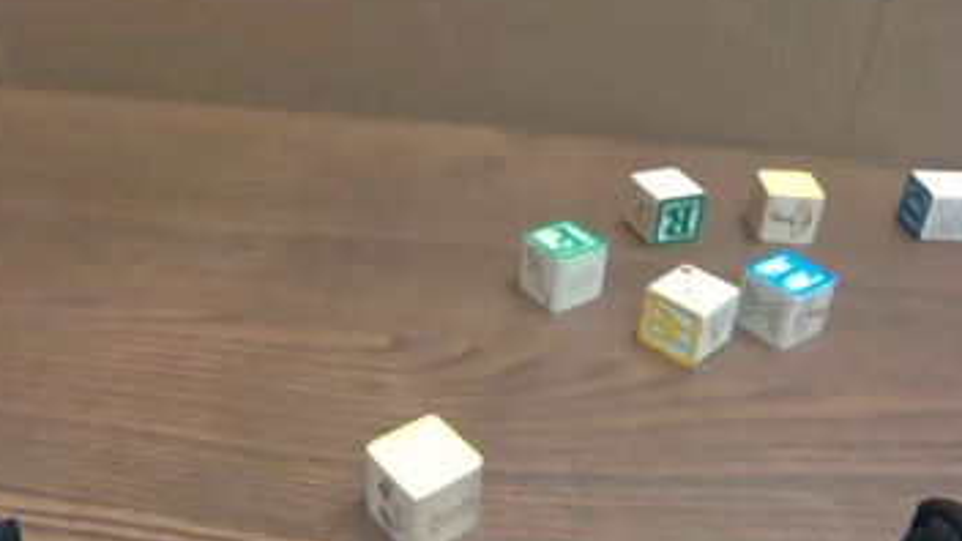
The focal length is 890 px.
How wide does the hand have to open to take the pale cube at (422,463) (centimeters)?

about 4.4 centimeters

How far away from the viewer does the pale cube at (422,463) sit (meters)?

about 0.297 meters

